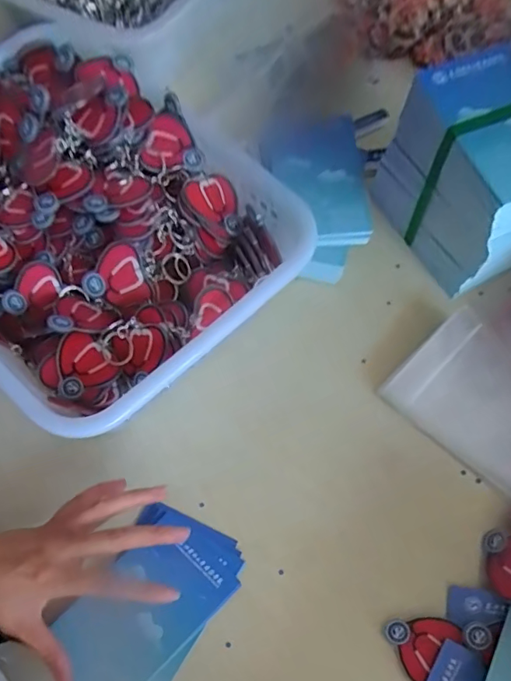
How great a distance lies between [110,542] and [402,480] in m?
0.239

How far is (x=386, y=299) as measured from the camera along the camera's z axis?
0.483 meters

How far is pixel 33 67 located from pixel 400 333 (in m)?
0.398

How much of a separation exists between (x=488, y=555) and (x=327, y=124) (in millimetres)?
420

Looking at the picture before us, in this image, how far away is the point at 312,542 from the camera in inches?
14.21

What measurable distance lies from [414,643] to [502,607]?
0.068m

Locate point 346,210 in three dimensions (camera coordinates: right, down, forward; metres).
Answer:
(0.080, -0.101, 0.506)

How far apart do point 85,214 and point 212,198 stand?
10.5 centimetres

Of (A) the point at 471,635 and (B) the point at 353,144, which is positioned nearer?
(A) the point at 471,635

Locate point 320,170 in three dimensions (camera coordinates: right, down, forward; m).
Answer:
(0.057, -0.138, 0.523)

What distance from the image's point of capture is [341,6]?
669 mm

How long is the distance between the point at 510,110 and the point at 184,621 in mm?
451

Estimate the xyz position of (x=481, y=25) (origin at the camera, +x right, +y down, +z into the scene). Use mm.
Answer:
(234, -303, 654)

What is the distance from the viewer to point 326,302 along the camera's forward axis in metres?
0.471

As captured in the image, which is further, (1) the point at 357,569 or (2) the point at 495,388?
(2) the point at 495,388

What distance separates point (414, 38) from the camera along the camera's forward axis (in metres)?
0.649

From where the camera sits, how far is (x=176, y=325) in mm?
386

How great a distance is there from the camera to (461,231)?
1.490 feet

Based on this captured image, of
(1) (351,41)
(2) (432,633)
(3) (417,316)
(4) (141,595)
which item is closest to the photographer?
(4) (141,595)

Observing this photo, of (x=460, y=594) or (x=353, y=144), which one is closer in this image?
(x=460, y=594)

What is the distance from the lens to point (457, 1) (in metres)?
0.687

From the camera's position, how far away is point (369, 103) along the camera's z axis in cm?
62.5

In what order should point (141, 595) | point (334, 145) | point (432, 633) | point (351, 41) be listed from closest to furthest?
point (141, 595) → point (432, 633) → point (334, 145) → point (351, 41)
